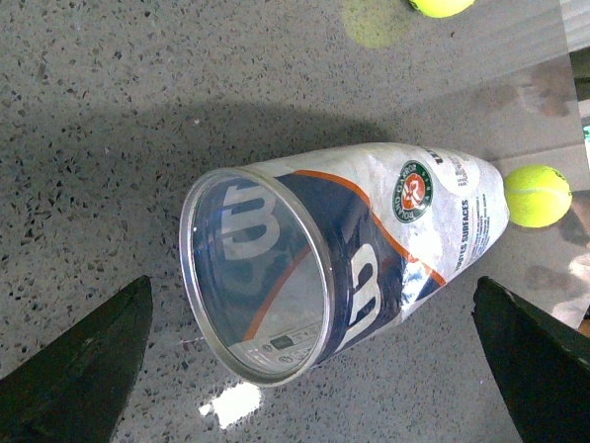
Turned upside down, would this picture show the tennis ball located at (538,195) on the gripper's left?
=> yes
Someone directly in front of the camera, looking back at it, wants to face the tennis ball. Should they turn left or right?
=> left
